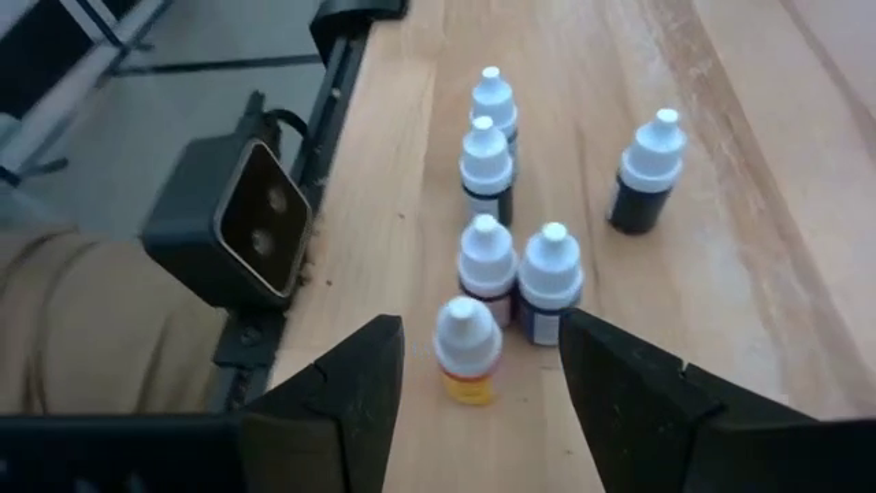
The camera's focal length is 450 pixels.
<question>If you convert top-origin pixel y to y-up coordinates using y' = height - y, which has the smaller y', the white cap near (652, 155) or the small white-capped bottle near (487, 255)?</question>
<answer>the small white-capped bottle</answer>
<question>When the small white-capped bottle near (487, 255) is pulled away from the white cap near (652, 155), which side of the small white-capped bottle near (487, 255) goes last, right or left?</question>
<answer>right</answer>
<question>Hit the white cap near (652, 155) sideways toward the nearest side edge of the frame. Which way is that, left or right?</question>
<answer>right</answer>
